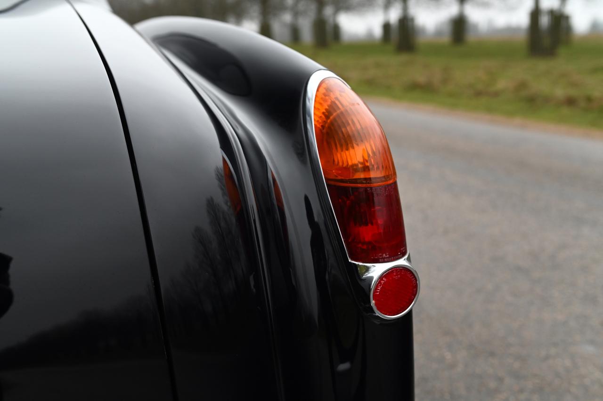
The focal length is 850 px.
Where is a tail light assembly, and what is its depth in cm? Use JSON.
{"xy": [362, 193], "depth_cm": 76.1}
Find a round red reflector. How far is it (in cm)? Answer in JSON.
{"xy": [395, 291], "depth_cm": 76.0}
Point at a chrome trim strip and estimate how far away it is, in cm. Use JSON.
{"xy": [361, 268], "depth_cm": 75.3}
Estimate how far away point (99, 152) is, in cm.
68.8
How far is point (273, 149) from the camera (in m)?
0.770
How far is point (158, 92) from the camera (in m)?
0.757
